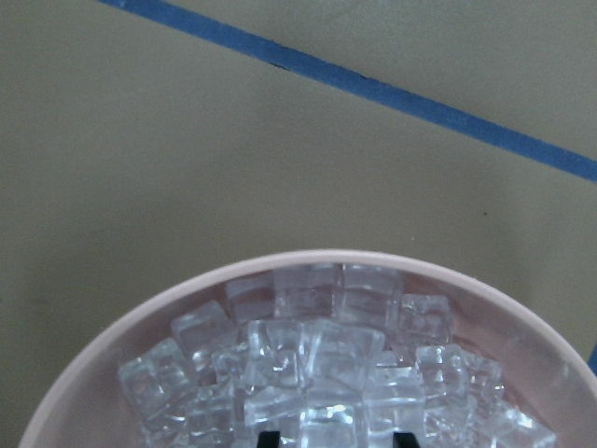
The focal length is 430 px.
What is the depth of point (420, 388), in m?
0.170
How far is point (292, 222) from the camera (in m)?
0.218
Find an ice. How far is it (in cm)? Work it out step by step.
Location: (345, 350)
Edge pixels: (310, 348), (374, 361)
Span in pixels = √((374 - 310)² + (361 - 348)²) = 65 px
Actual span ≈ 2.5 cm
Distance from the camera = focal length · actual span / span in pixels = 430 · 2.5 / 65 = 16.5 cm
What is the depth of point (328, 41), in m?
0.206
